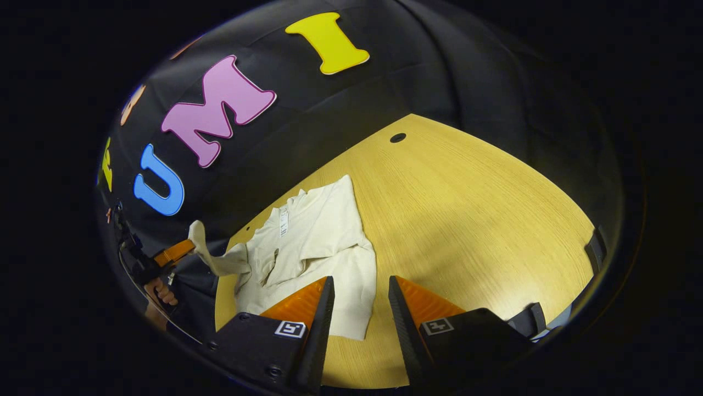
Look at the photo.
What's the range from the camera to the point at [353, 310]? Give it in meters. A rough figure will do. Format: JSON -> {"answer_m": 0.22}
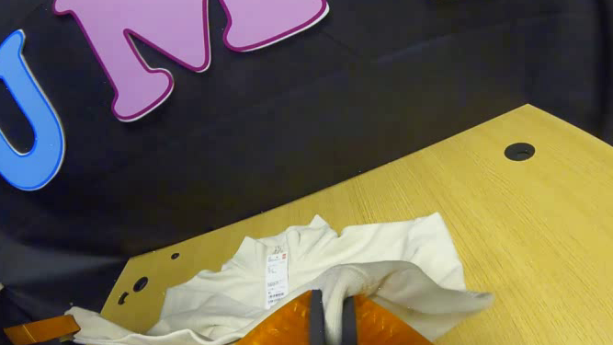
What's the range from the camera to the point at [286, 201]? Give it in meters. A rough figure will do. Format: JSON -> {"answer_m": 0.60}
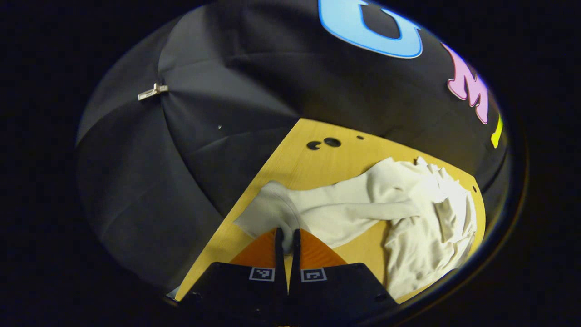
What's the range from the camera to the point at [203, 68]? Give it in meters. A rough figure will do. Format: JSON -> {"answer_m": 0.31}
